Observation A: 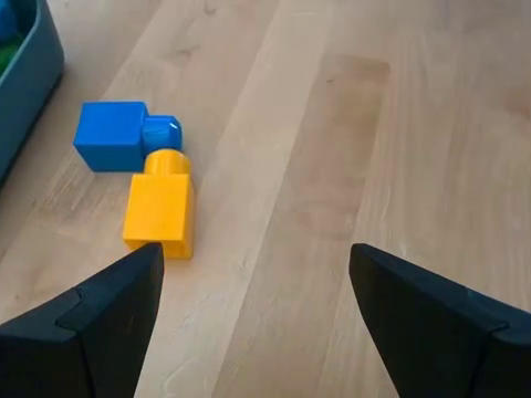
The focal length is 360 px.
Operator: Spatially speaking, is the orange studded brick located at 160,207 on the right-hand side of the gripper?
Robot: No.
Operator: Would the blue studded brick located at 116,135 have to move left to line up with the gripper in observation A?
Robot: No.
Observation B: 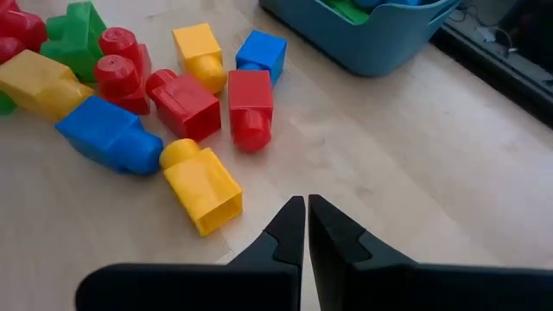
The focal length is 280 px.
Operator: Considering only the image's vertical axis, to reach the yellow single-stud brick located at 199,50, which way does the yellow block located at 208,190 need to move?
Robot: Up.
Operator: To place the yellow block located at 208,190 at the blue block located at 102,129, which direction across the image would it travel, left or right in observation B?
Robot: Left.
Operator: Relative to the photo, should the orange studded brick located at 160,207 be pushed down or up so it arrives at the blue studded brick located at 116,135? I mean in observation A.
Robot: Up.
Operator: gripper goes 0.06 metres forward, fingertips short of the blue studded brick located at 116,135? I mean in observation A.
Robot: Yes.
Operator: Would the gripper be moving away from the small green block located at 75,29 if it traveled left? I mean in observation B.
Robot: No.
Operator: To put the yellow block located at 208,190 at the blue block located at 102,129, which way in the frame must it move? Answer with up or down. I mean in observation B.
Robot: Up.
